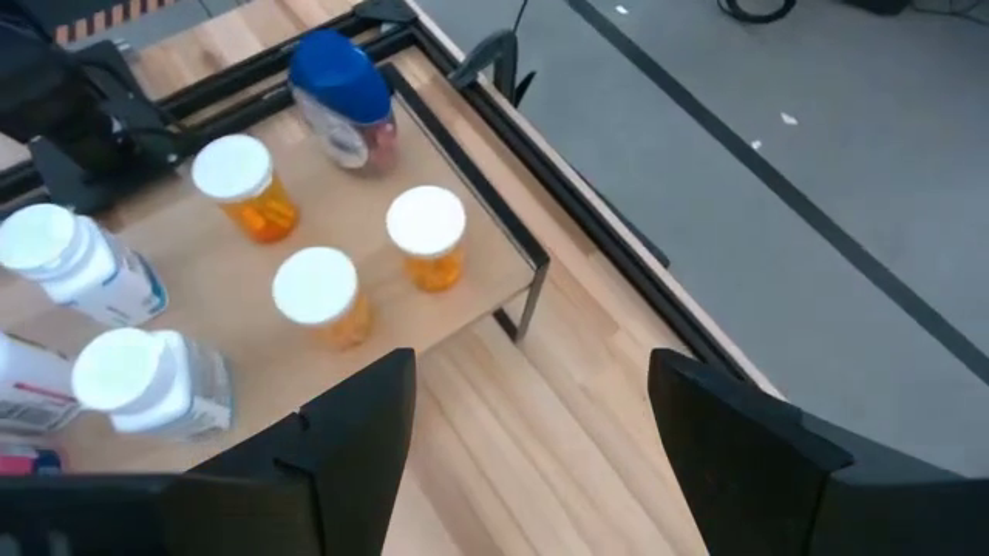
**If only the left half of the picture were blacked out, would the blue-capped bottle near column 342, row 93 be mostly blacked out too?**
yes

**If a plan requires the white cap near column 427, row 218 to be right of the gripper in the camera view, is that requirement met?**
no

